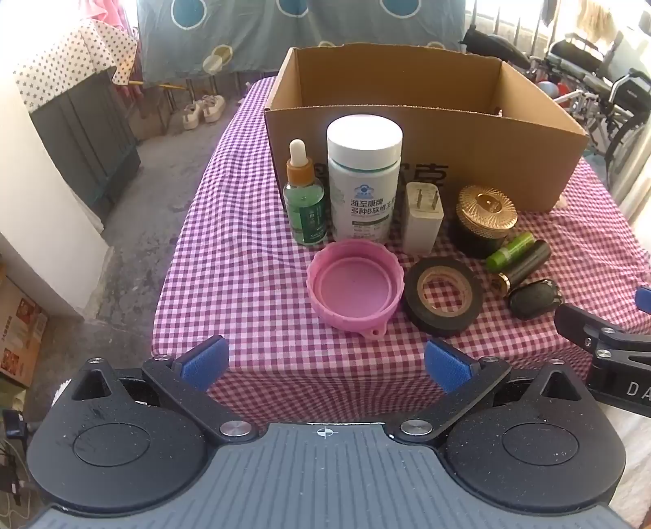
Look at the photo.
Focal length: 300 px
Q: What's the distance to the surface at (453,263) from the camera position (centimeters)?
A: 22.9 centimeters.
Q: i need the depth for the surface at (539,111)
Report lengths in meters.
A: 0.254 meters.
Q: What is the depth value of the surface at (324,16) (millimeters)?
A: 1083 millimeters.
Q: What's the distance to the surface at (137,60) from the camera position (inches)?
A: 43.9 inches.
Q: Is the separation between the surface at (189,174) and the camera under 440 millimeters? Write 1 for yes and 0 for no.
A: 0
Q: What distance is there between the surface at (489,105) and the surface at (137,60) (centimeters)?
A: 170.0 centimeters.
